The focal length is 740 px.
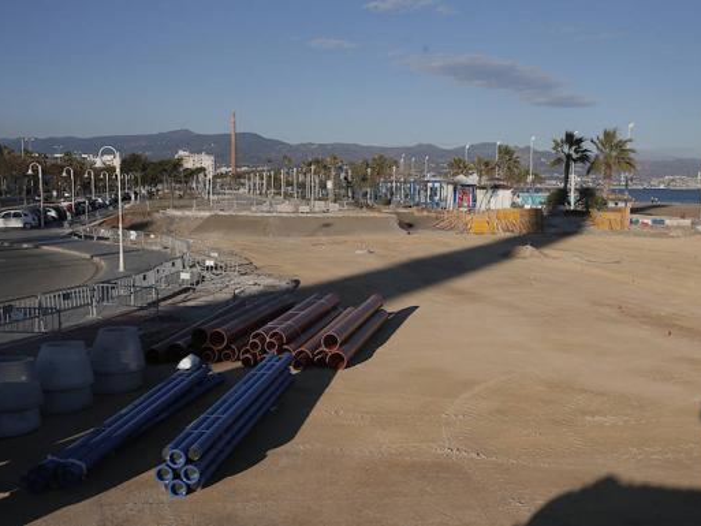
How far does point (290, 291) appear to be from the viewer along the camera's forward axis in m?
26.2

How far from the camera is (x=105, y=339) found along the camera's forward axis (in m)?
13.6

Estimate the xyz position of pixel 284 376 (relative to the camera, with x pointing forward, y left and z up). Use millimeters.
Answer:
(13701, 1203, -2085)

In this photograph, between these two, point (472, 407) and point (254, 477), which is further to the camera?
point (472, 407)

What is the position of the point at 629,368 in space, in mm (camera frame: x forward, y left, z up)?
(16257, -6180, -2334)

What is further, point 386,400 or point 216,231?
point 216,231

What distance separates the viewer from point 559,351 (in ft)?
58.8

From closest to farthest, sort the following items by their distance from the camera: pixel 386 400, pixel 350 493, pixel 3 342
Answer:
1. pixel 350 493
2. pixel 386 400
3. pixel 3 342

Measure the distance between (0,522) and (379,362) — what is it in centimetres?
931

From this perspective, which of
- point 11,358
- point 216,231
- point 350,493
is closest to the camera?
point 350,493

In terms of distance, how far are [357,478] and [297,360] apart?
5.98m

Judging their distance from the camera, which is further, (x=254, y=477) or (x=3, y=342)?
(x=3, y=342)

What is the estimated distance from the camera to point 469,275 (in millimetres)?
33950

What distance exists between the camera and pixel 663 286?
3077 centimetres

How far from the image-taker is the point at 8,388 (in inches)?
434

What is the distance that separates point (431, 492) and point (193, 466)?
2.97m

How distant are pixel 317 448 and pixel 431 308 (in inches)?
555

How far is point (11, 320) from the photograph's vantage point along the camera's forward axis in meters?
17.4

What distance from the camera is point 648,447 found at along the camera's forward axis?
36.5ft

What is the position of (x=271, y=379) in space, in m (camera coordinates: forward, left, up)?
(12.66, 1.34, -1.97)

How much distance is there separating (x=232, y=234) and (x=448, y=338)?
4144 centimetres

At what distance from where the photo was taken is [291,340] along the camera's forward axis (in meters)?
16.4

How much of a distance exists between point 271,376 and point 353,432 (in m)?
1.89
